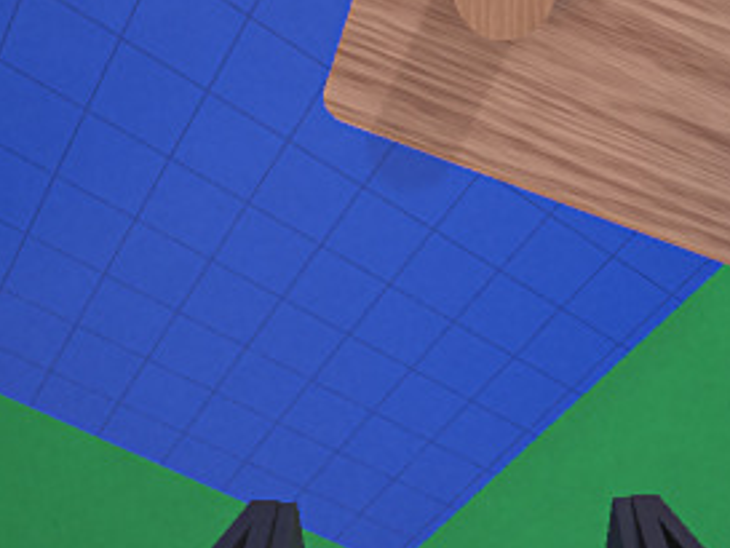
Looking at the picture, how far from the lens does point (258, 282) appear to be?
15.64 inches

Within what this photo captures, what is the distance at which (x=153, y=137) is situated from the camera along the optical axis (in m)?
0.364

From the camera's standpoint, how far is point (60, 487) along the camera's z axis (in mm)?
1616

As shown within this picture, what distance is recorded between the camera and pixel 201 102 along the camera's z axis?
35.3cm

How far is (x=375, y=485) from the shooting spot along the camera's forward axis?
0.463 meters

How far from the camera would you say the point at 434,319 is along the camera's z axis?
39.8 cm

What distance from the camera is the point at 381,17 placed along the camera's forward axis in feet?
1.070

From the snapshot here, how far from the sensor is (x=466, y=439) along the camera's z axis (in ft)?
1.437
